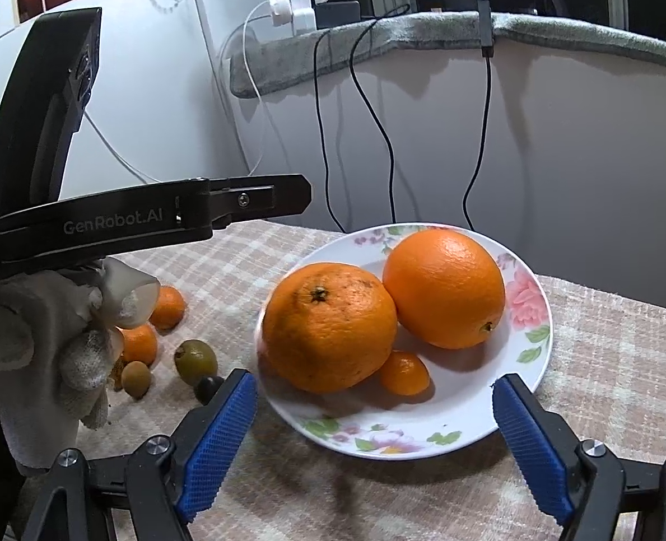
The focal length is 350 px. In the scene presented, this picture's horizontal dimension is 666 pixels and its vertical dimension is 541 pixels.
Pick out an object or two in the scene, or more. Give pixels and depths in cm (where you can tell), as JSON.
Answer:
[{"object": "flowered white plate", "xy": [415, 446], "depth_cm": 13.5}, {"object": "dark fruit", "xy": [208, 387]}, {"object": "small tangerine", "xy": [405, 373], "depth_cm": 17.1}]

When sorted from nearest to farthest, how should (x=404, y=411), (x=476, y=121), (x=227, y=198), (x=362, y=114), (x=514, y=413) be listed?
(x=514, y=413), (x=227, y=198), (x=404, y=411), (x=476, y=121), (x=362, y=114)

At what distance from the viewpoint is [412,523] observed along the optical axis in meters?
0.129

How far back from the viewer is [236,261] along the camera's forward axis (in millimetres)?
333

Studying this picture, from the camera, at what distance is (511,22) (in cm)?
24.0

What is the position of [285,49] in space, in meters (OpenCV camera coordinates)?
(-0.076, -0.314, 0.416)

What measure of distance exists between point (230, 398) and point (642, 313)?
0.272 m

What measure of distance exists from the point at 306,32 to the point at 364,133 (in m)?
0.173

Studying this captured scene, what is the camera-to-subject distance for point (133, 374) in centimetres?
22.5

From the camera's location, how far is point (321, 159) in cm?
52.3

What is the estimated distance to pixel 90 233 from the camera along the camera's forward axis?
86 millimetres

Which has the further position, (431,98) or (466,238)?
(431,98)

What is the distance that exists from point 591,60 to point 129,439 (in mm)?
522

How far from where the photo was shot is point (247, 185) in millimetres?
135

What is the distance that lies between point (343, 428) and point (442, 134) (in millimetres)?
359

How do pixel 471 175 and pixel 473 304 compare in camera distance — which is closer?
pixel 473 304

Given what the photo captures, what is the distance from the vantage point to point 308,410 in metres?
0.166

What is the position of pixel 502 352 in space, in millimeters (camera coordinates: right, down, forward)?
(95, 46, 173)
